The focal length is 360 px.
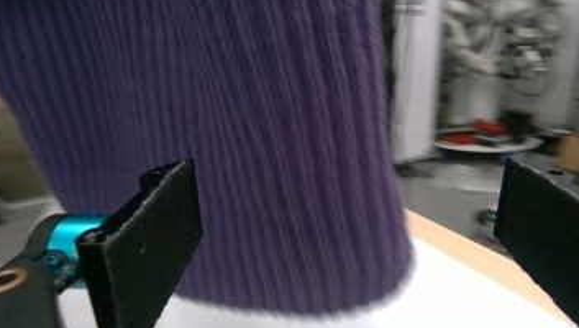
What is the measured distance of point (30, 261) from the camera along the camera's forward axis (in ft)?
0.206

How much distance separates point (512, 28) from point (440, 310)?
10.294 ft

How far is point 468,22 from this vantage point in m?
2.518

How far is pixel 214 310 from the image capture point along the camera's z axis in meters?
0.366

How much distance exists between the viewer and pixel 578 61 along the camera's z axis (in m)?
2.598

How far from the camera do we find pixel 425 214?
1.917 m

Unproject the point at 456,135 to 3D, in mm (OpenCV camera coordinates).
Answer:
(1301, -223, 2693)

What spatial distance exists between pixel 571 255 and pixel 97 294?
93 millimetres

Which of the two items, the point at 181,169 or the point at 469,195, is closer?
the point at 181,169

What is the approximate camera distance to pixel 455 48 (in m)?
2.398

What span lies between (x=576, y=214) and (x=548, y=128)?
3.369m

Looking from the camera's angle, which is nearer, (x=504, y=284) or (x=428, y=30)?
(x=504, y=284)

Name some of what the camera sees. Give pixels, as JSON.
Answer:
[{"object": "beanie", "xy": [233, 122]}]

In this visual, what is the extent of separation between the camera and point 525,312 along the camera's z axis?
0.326m

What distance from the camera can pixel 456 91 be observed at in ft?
9.182

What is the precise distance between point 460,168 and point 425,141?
0.353 meters

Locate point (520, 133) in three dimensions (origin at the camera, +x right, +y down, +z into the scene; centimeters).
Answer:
(180.3, -23.6, 266.2)

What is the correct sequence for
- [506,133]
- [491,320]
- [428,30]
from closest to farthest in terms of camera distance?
1. [491,320]
2. [428,30]
3. [506,133]
